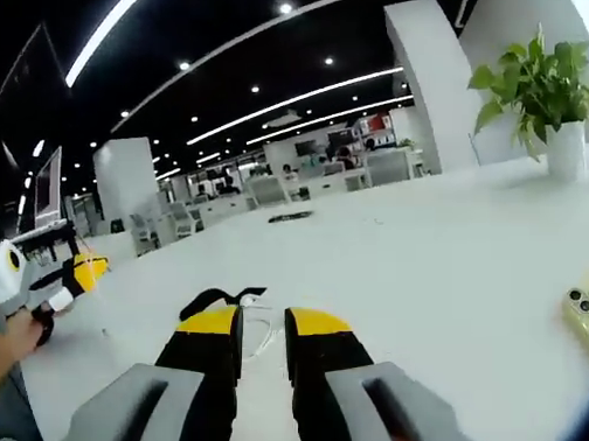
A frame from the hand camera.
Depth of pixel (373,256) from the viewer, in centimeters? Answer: 35.9
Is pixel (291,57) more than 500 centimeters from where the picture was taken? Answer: Nope.
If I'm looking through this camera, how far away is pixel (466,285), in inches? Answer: 8.1
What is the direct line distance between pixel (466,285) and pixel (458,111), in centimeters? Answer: 275.5
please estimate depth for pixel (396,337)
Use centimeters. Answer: 17.6
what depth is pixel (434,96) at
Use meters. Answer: 2.142
